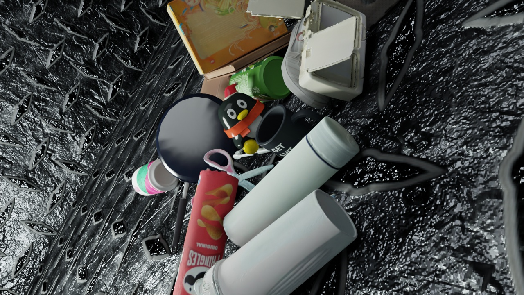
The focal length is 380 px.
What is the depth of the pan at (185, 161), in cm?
82.1
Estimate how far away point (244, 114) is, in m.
0.671
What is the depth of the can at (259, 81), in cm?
77.4
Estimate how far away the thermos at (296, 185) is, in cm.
54.3
